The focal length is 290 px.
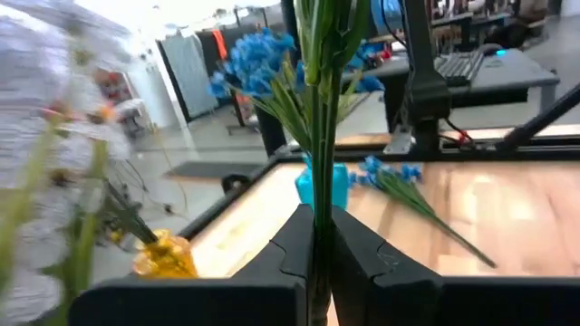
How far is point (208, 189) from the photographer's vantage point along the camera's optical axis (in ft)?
9.329

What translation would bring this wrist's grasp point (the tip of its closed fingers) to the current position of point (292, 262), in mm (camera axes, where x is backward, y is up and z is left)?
(45, -2, 10)

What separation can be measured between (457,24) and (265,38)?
3.634m

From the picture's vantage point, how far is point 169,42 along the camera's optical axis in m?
5.225

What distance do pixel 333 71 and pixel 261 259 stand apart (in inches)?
1.94

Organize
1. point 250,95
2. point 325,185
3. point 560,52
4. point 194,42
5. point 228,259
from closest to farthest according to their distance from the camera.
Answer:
point 325,185
point 250,95
point 228,259
point 560,52
point 194,42

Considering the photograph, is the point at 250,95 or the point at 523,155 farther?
the point at 523,155

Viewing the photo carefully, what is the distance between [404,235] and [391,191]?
0.362 ft

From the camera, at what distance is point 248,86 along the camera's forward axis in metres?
0.374

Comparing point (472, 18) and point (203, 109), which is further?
point (203, 109)

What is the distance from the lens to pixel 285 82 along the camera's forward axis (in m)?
0.374

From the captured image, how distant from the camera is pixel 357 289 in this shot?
0.212 feet

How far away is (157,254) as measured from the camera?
36.8 cm

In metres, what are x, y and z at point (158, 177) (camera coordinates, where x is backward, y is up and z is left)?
(-3.453, -0.145, 1.588)

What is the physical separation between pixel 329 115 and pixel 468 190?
0.500 m

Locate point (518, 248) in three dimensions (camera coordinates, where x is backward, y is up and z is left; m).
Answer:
(-0.355, -0.101, -0.276)

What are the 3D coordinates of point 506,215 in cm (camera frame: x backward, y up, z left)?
(-41.1, -7.1, -30.2)

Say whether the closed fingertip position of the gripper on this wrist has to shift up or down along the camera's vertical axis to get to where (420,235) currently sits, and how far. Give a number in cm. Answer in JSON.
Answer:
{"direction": "down", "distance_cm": 8.0}

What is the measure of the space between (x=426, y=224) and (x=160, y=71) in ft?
19.146

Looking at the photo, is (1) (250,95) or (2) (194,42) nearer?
(1) (250,95)

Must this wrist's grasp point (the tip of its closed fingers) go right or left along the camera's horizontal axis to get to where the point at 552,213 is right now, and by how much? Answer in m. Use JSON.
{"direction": "right", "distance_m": 0.344}

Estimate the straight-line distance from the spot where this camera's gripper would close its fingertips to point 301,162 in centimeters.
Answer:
64.5

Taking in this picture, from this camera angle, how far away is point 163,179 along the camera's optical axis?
334.7 centimetres

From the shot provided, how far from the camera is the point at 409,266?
6.2 centimetres

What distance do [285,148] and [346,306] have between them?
2.526 ft

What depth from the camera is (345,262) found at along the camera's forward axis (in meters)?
0.073

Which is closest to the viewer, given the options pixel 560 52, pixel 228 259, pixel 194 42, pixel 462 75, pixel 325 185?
pixel 325 185
